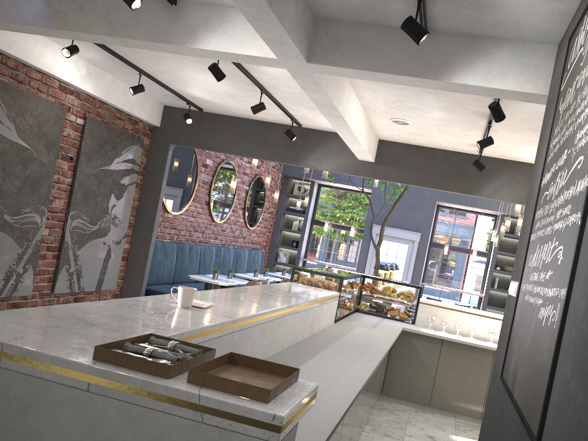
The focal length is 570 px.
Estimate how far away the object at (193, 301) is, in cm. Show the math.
Edges: (171, 300), (213, 304)
True size ≈ 21.0 cm
Size in the image = √((213 - 171)² + (304 - 300)²) = 42 px
Depth = focal length · true size / size in the image = 570 · 21.0 / 42 = 285.0 cm
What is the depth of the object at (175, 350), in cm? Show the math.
Edges: (148, 345), (200, 353)
True size ≈ 16.3 cm
Size in the image = √((200 - 148)² + (353 - 345)²) = 53 px
Depth = focal length · true size / size in the image = 570 · 16.3 / 53 = 175.3 cm
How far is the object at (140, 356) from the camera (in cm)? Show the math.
Edges: (112, 350), (173, 364)
True size ≈ 17.7 cm
Size in the image = √((173 - 112)² + (364 - 350)²) = 63 px
Depth = focal length · true size / size in the image = 570 · 17.7 / 63 = 160.1 cm
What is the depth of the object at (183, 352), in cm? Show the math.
Edges: (159, 347), (201, 353)
True size ≈ 13.1 cm
Size in the image = √((201 - 159)² + (353 - 347)²) = 42 px
Depth = focal length · true size / size in the image = 570 · 13.1 / 42 = 177.8 cm
